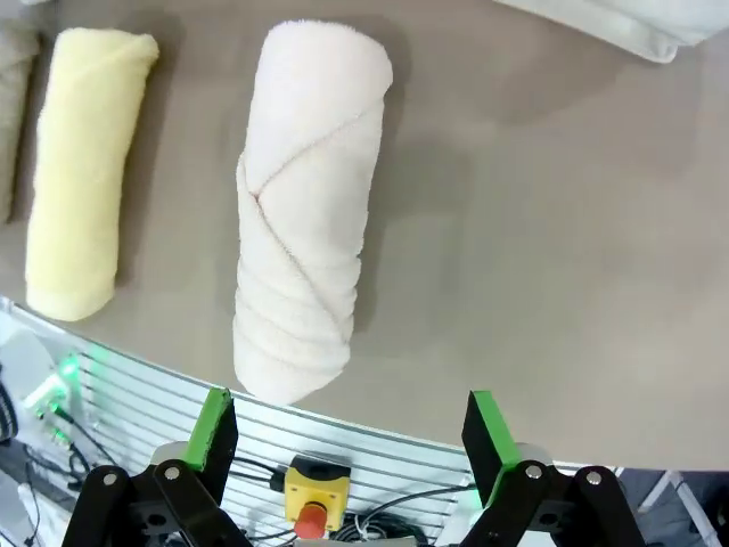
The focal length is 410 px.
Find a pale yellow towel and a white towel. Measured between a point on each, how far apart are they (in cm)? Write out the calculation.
Pale yellow towel: at (99, 67), depth ≈ 19.9 cm
White towel: at (308, 160), depth ≈ 19.5 cm
Difference in the image plane ≈ 16.0 cm
Depth difference = 19.9 - 19.5 = 0.4 cm
Total distance = sqrt(difference in the image plane^2 + depth difference^2) = sqrt(16.0^2 + 0.4^2) = 16.0 cm
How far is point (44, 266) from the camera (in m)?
0.235
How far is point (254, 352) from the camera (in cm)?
23.7
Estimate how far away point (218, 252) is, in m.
0.291
